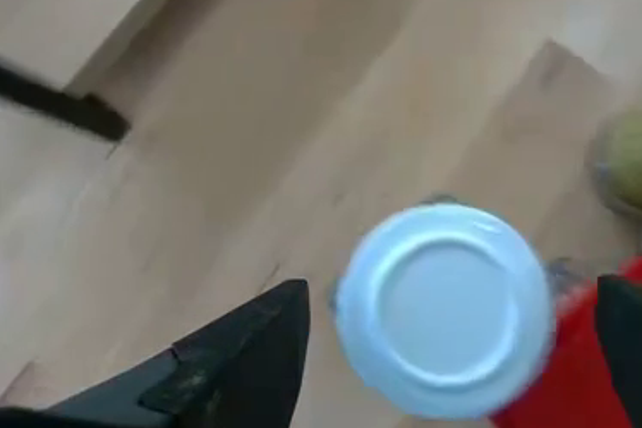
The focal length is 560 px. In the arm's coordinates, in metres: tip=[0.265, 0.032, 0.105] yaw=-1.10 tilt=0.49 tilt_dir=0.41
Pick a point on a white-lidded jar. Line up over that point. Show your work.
White-lidded jar: at (442, 310)
Spot straight below the gripper: (442, 301)
Gap right in the image: about 0.000 m
Gap up in the image: about -0.002 m
Image right, in the arm's axes = (cos(yaw), sin(yaw)) = (cos(-1.10), sin(-1.10)) = (0.454, -0.891)
Image up, in the arm's axes = (-sin(yaw), cos(yaw)) = (0.891, 0.454)
Move = gap right * image right + gap up * image up = 0.000 * (0.454, -0.891) + (-0.002) * (0.891, 0.454) = (-0.002, -0.001) m
Goal = tip + move = (0.265, 0.032) + (-0.002, -0.001) = (0.263, 0.031) m
Distance to move = sqrt((-0.002)^2 + (-0.001)^2) = 0.002 m
Lined up already (within 0.02 m)? 0.002 < 0.02, so yes
